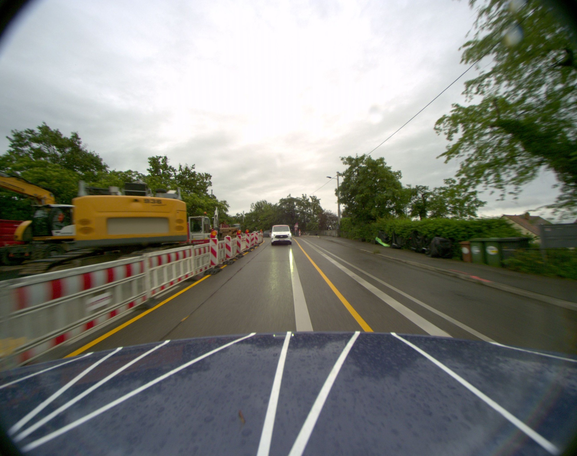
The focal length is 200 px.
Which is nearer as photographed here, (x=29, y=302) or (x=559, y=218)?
(x=29, y=302)

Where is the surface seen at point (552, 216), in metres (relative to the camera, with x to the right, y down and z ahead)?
(10.89, -0.58, 8.39)

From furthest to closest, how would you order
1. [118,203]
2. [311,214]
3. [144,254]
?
[311,214] → [144,254] → [118,203]

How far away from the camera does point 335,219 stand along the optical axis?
3518 cm

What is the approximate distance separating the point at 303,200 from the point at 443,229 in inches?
1762

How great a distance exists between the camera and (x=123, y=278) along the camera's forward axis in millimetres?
3785

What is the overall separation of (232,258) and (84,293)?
744cm

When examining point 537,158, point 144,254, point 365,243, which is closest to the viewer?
point 144,254

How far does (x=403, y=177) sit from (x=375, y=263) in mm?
14829

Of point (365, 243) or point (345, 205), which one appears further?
point (345, 205)

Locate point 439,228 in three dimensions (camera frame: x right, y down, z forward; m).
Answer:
(6.77, -0.07, 9.12)

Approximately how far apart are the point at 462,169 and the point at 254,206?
6563 centimetres

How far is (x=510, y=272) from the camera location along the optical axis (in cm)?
633

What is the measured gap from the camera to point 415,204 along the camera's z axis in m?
18.1

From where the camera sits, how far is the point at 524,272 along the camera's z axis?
19.8 ft

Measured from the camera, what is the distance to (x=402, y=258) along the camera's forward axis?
10092mm

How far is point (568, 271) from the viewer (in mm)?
5901

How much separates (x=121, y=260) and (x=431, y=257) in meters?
11.8

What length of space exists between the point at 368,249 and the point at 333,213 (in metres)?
26.6

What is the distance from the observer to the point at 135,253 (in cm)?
726

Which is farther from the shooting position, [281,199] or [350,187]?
[281,199]

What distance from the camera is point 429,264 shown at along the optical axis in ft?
28.1

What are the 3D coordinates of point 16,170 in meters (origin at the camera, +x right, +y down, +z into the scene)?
(-21.41, -4.68, 15.88)
